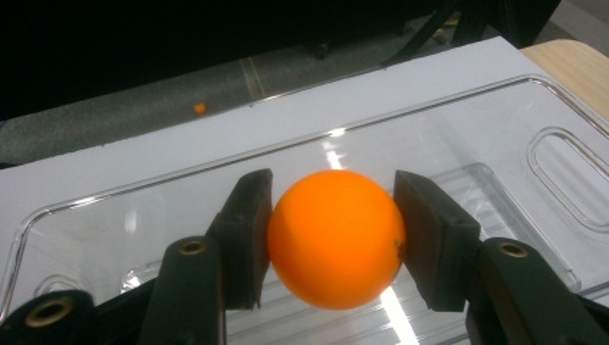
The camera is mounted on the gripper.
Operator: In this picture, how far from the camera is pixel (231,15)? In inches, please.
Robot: 40.0 in
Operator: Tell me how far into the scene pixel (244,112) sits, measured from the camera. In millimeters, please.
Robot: 266 mm
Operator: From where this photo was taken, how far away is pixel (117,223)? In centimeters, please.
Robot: 15.4 cm
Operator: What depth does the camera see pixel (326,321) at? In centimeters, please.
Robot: 16.7 cm
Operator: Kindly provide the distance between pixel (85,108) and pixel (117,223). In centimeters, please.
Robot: 137.5 cm
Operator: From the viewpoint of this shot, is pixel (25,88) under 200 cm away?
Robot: Yes
